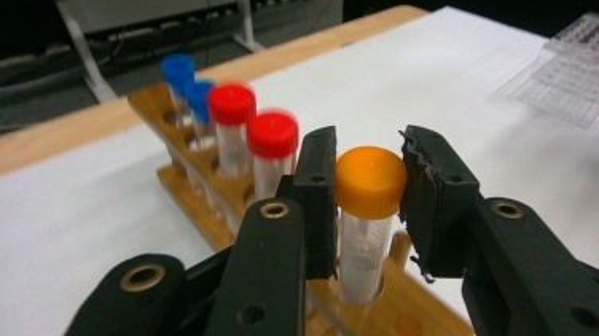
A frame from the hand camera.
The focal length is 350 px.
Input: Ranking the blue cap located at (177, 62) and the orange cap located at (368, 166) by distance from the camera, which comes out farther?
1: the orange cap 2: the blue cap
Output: 2: the blue cap
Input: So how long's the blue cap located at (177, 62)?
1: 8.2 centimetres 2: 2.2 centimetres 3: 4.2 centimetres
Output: 2: 2.2 centimetres
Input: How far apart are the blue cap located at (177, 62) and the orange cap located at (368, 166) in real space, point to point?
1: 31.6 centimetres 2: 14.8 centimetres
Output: 2: 14.8 centimetres
